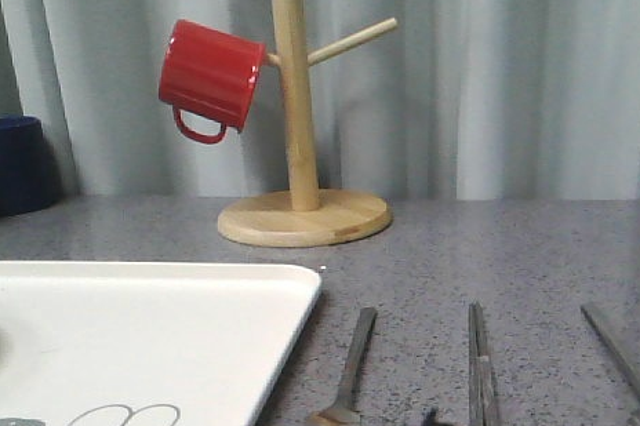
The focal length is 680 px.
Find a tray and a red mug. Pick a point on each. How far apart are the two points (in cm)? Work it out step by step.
Tray: at (127, 377), depth ≈ 34.5 cm
Red mug: at (213, 66), depth ≈ 50.2 cm
Gap in the image plane ≈ 20.9 cm
Depth gap = 50.2 - 34.5 = 15.7 cm
Distance = √(gap in the image plane² + depth gap²) = √(20.9² + 15.7²) = 26.1 cm
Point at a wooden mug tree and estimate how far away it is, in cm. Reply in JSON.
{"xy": [308, 215], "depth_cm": 57.6}
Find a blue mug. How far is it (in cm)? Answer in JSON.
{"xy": [17, 174], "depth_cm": 62.0}
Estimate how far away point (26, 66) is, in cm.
66.4
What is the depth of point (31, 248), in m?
0.532
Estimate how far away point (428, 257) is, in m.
0.511
